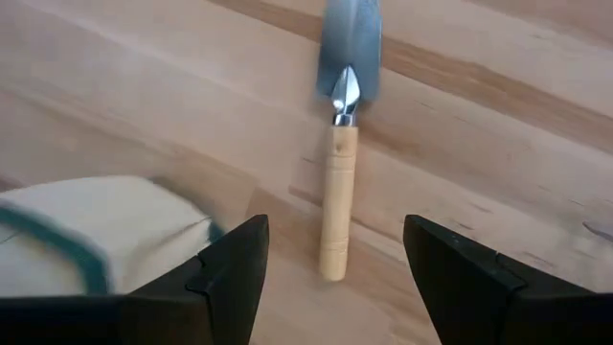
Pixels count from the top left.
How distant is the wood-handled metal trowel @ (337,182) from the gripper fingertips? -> 70 millimetres.
